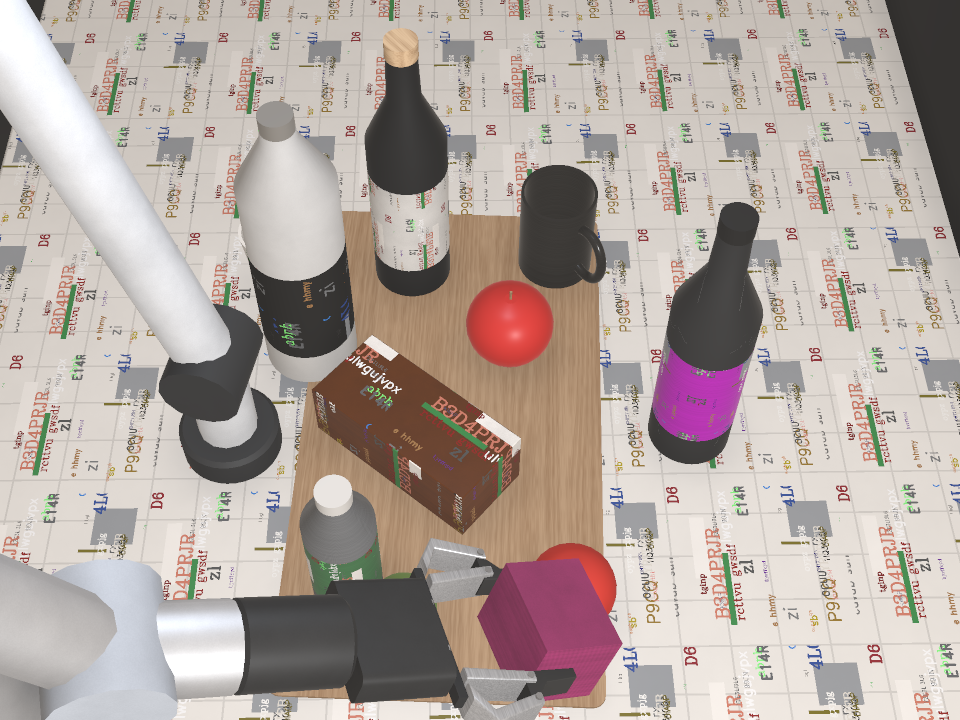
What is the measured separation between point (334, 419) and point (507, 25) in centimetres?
61.3

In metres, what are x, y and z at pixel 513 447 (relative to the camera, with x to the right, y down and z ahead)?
(0.029, 0.077, 1.182)

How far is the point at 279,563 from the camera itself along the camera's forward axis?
118.6cm

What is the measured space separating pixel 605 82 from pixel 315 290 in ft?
1.73

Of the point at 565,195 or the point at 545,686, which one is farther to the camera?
the point at 565,195

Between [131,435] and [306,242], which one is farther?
[131,435]

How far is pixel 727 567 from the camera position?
1186mm

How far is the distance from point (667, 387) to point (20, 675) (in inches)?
25.98

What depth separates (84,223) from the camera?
0.98 m

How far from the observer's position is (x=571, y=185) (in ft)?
4.40

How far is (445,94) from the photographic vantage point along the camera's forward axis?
1.53m

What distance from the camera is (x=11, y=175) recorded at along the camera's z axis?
1456 millimetres

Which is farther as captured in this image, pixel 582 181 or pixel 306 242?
pixel 582 181

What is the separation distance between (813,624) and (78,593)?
688 millimetres

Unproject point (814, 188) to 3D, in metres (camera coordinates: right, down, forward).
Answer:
(0.361, -0.185, 1.451)

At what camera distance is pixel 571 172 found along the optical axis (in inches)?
52.21

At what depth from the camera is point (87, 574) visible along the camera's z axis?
71.2 cm
